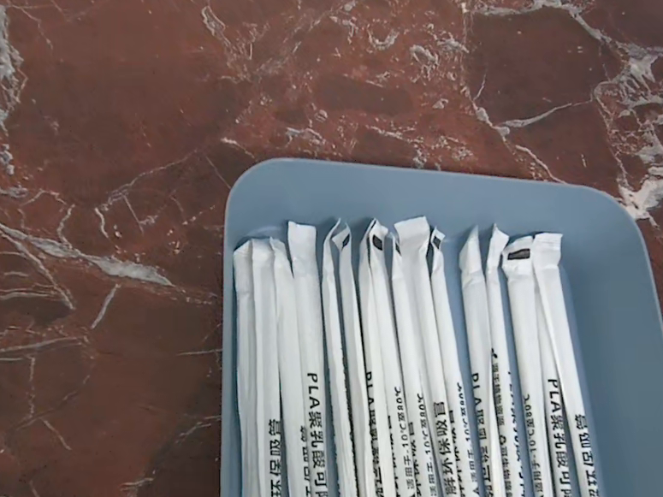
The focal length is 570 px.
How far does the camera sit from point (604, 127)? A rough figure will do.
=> 36 cm
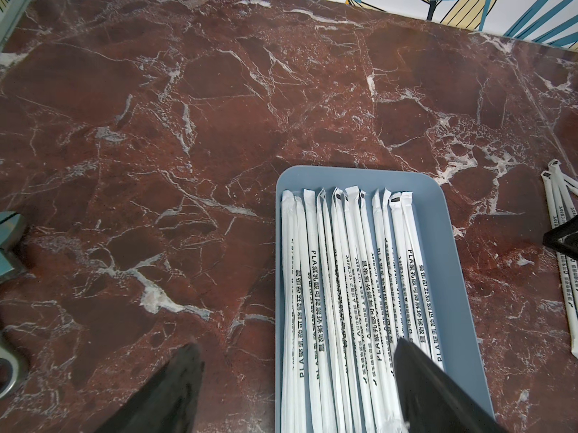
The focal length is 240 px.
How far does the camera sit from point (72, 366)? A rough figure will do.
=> 21 cm
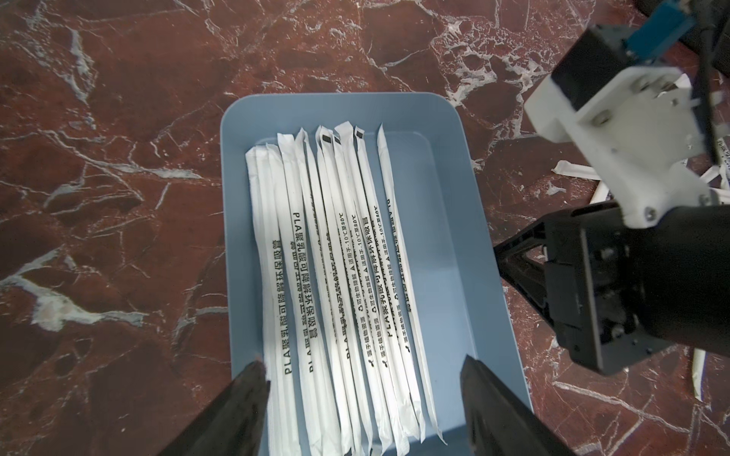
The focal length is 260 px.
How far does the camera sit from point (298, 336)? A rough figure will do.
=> 18 cm
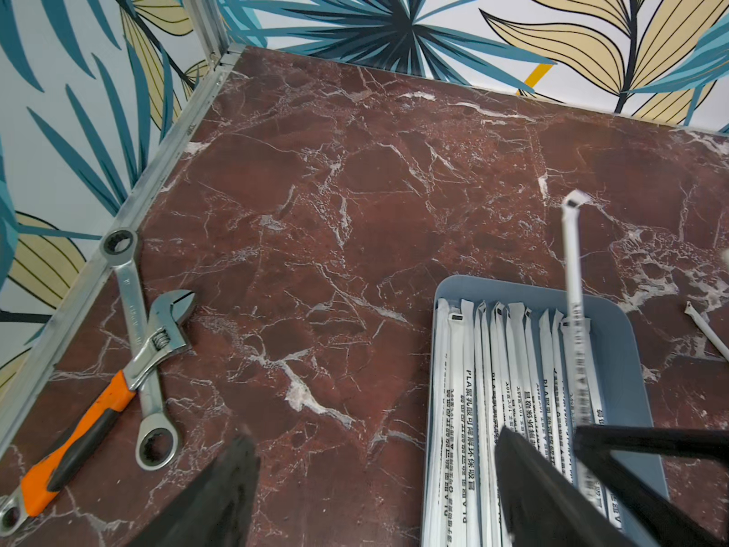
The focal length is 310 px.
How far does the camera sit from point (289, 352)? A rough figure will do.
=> 30 cm
